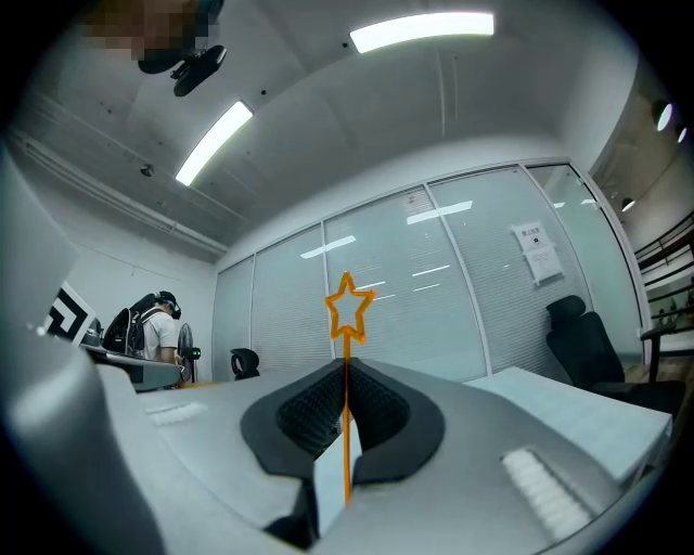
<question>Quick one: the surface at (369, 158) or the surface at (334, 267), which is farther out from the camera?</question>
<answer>The surface at (369, 158).</answer>
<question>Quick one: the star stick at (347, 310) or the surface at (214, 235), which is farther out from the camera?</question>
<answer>The surface at (214, 235).</answer>
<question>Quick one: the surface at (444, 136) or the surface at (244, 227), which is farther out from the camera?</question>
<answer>The surface at (244, 227).</answer>
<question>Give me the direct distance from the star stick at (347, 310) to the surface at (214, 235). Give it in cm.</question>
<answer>340 cm.</answer>
